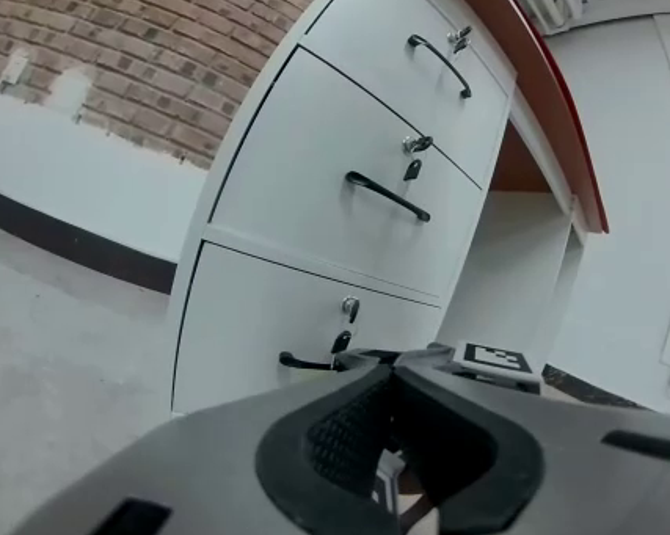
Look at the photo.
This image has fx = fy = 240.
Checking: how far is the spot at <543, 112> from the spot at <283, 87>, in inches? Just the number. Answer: 20.7
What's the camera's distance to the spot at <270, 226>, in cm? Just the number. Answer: 20.4
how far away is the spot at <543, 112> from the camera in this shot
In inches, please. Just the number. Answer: 12.4
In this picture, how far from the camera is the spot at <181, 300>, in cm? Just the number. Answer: 18.9
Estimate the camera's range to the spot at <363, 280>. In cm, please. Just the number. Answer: 25.2
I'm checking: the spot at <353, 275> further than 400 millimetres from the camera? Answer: No.
